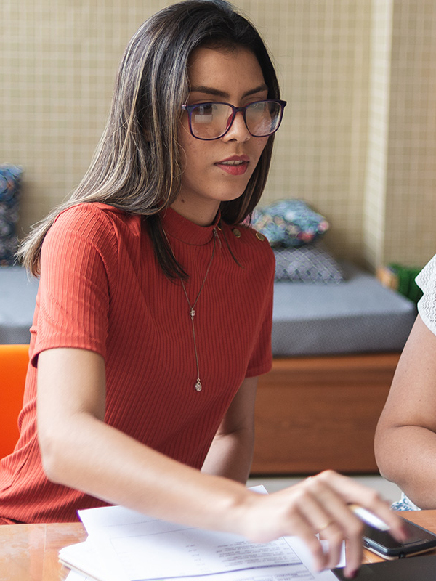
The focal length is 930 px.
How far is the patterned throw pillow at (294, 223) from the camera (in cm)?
402.7
